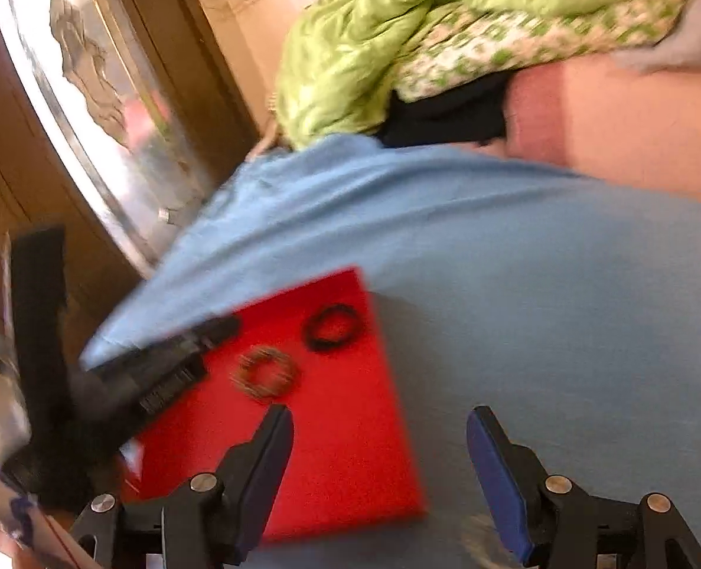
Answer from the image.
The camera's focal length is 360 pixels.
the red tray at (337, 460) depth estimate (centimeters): 24.2
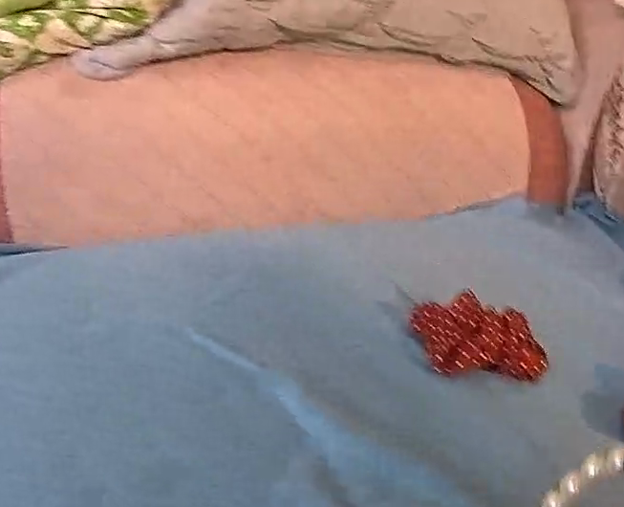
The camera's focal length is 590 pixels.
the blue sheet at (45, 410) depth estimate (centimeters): 31.1
